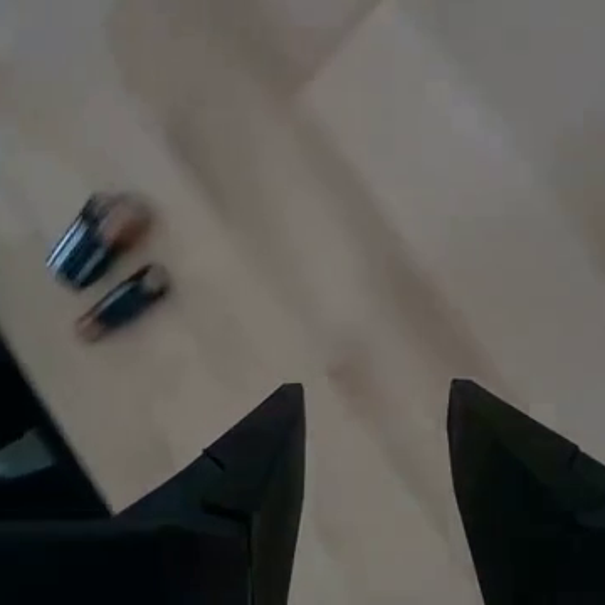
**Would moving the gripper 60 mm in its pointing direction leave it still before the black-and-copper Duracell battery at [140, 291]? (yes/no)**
yes

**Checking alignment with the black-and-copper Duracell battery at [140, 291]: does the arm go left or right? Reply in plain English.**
Going by the photo, left.

